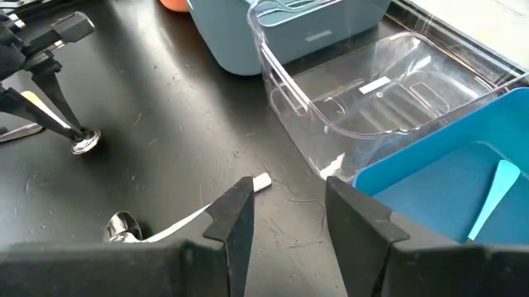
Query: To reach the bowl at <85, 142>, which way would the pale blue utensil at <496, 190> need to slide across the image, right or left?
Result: left
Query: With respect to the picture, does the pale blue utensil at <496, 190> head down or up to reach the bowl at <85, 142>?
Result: up
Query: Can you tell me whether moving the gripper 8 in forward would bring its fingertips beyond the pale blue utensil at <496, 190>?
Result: Yes.
